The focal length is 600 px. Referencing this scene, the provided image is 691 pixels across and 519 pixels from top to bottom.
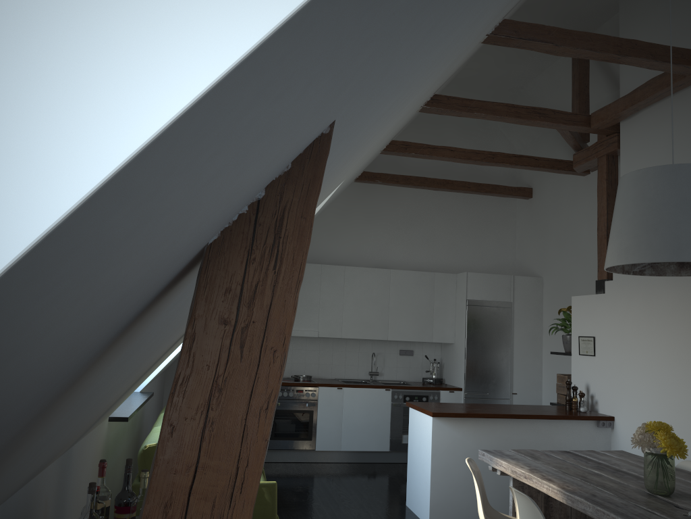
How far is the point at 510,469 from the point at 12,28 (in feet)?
12.4

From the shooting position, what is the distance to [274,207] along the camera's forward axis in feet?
2.93

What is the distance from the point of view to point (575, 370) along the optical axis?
231 inches

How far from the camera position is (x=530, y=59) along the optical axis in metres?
6.92

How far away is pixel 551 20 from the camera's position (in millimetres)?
6068

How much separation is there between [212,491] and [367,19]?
0.65 meters

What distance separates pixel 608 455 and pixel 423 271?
14.2 ft

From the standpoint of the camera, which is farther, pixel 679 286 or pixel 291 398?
pixel 291 398

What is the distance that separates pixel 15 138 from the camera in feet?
1.03

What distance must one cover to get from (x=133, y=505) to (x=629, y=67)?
5.33 meters

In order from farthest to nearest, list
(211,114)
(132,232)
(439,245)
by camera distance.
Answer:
(439,245)
(132,232)
(211,114)

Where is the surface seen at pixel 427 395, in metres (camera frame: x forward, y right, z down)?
(7.31, 1.00, 1.66)

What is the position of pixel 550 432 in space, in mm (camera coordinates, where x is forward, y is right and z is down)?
(5151, 1763, 1490)

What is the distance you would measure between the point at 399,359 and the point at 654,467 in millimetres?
5081

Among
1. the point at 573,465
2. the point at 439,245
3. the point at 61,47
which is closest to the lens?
the point at 61,47

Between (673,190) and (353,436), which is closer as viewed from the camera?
(673,190)

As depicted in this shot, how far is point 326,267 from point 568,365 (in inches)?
123

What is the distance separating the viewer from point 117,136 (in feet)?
1.07

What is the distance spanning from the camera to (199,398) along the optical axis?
84 cm

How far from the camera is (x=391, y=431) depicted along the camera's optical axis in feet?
23.5

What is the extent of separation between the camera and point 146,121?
0.33 meters

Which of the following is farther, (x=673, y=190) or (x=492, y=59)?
(x=492, y=59)

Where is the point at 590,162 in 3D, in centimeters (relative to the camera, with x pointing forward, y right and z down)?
(595, 243, -96)
